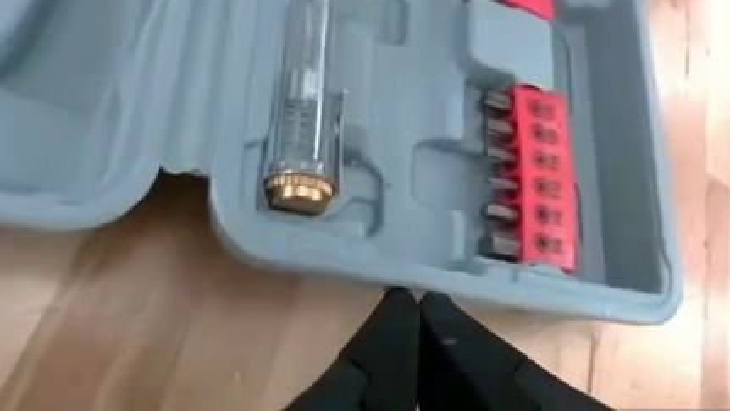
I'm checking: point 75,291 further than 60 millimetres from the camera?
Yep
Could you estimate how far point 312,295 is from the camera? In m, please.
Approximately 0.134 metres.
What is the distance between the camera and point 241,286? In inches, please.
The depth is 5.0 inches.
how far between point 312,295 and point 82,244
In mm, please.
That's roughly 52 millimetres.
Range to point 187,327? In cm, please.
12.0 centimetres or so.
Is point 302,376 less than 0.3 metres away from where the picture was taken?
Yep
